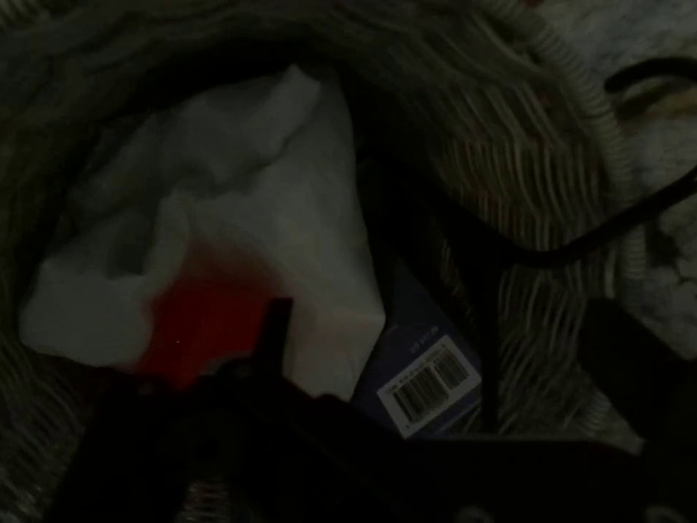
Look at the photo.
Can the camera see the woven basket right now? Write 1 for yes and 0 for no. 1
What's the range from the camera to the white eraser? not in the image
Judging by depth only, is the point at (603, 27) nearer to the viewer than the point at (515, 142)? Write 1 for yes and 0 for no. 0
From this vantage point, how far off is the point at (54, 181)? about 10.2 in
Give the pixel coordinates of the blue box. (405, 313)
